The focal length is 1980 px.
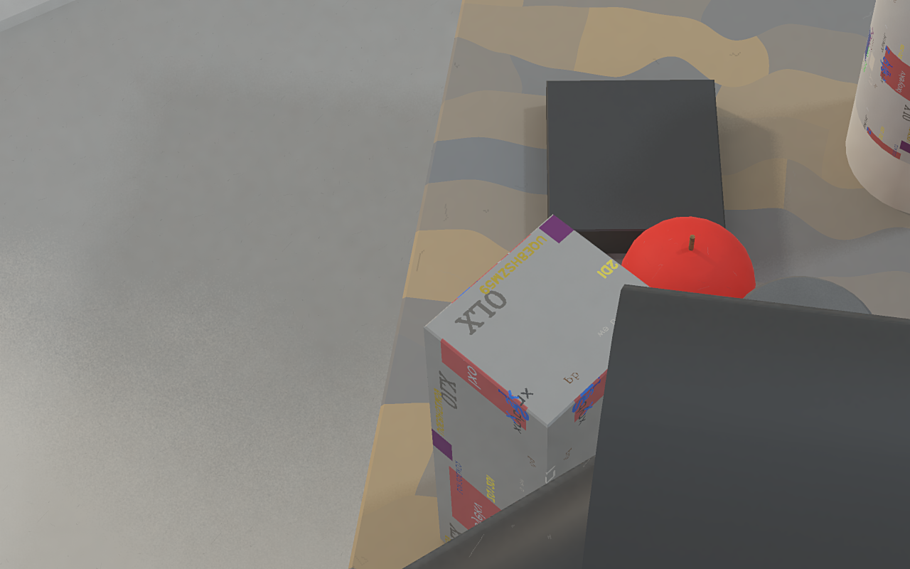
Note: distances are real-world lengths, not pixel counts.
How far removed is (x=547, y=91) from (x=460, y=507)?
10.84 inches

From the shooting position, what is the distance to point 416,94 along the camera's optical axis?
2035 millimetres

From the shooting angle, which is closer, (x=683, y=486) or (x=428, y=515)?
(x=683, y=486)

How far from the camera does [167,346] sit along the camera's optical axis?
1.874 meters

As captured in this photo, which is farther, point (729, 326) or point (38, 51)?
point (38, 51)

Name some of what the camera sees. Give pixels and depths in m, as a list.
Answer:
- box (631,156): 1.052 m

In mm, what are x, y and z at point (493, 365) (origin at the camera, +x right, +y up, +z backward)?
(15, -32, -785)

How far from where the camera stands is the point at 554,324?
79.5cm

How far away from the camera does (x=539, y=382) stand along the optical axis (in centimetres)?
78.0

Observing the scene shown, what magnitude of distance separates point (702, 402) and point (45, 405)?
1.491 meters

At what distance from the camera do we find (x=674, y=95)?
1.074 m

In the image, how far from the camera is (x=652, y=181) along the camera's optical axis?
3.419ft

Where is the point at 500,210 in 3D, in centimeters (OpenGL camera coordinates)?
(2.5, 4.0, -106.2)

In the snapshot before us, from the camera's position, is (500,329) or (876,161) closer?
(500,329)

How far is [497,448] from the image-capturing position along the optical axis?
2.697 feet

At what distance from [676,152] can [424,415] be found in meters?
0.199

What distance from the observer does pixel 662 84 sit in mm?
1078
